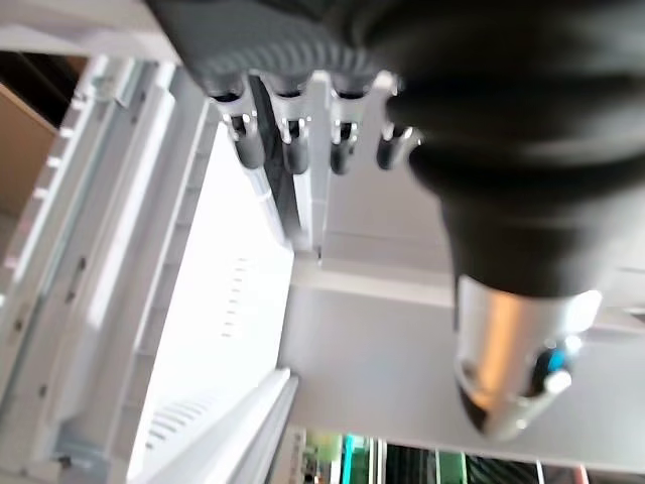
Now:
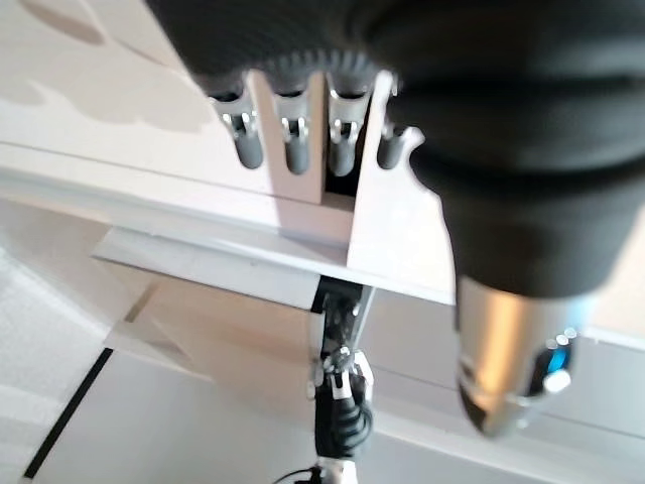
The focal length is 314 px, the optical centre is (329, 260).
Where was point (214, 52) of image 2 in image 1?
on the gripper
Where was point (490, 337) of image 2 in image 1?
on the gripper
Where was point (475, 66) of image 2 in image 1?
on the gripper
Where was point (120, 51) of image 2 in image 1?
out of view
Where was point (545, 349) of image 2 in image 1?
on the gripper
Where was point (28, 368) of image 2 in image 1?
out of view
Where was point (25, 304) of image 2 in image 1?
out of view
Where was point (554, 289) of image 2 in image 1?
on the gripper
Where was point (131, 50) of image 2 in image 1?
out of view
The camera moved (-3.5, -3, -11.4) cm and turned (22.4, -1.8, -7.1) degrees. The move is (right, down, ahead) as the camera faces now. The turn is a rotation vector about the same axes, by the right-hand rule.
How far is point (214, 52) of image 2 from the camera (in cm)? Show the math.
Same point in image 1: it moves with the camera, so can't triangulate
Estimated depth ≈ 7.0 cm
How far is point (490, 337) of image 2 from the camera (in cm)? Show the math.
Same point in image 1: it moves with the camera, so can't triangulate
Estimated depth ≈ 7.2 cm
